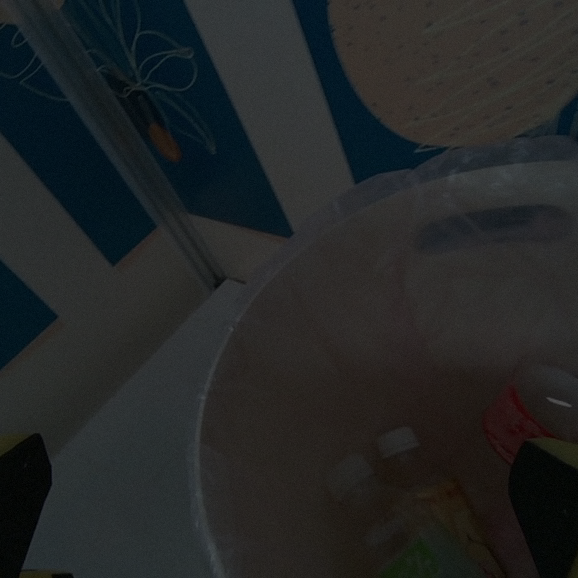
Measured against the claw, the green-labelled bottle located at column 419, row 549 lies right.
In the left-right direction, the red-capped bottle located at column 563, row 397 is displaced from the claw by 18.5 centimeters right.
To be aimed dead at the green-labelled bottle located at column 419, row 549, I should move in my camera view down.
